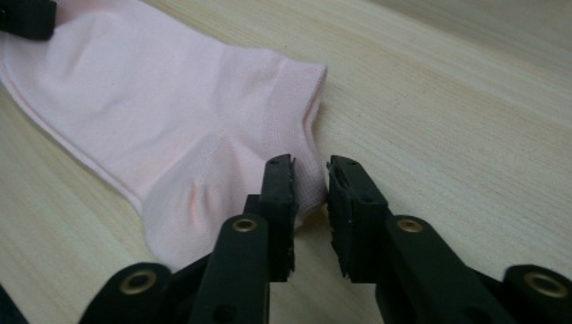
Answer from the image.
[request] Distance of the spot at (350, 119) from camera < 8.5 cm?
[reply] nope
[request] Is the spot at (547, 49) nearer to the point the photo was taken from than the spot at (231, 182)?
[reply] nope
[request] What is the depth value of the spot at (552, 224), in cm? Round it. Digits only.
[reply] 11
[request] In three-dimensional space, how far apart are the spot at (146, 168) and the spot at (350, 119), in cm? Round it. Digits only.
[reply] 9
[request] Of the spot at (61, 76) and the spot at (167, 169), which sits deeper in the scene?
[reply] spot at (61, 76)
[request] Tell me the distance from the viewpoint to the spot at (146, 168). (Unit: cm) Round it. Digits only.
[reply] 12
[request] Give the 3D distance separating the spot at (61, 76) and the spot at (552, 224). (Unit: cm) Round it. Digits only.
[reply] 24
